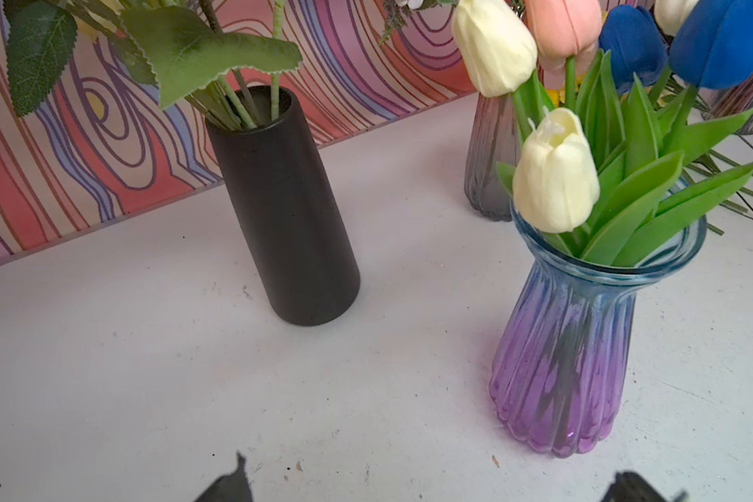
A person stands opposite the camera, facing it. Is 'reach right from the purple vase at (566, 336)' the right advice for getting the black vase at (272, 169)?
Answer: yes
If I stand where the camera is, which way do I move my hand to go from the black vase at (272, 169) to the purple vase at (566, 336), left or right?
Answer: right
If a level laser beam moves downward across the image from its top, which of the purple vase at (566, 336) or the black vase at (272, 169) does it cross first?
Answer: the black vase
